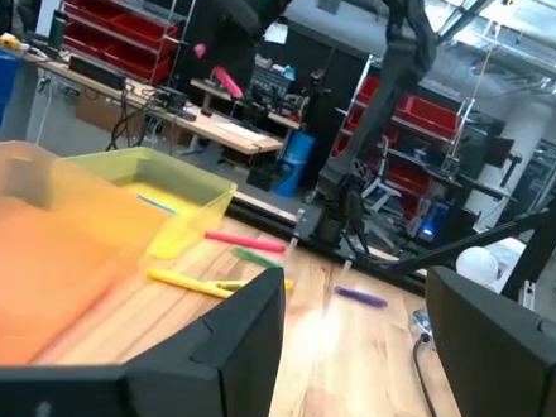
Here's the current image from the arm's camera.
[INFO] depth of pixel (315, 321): 0.52 m
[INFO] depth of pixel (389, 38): 0.69 m
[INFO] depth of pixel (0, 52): 2.98 m
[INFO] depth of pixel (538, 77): 4.35 m
